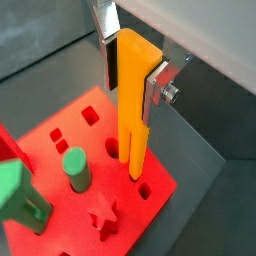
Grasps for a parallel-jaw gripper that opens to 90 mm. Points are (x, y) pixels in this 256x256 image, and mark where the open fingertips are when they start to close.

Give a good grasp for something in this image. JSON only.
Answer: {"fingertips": [[84, 228], [124, 207]]}

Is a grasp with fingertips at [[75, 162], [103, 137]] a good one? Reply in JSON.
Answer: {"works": false, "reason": "finger_hits_object"}

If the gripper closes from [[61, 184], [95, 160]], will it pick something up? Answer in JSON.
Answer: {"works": true}

